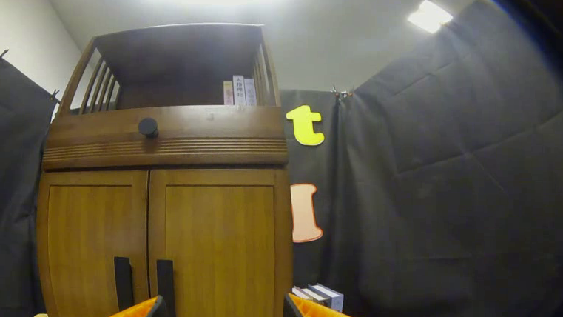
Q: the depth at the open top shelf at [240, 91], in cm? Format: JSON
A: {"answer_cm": 75.3}
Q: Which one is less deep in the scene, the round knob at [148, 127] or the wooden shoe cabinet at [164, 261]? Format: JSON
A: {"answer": "wooden shoe cabinet"}
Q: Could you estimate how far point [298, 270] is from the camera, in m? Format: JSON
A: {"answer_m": 1.013}
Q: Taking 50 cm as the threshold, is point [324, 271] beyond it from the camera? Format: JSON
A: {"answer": true}
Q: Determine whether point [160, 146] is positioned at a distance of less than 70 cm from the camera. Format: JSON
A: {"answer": true}
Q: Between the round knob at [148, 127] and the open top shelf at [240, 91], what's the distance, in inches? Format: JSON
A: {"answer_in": 16.5}
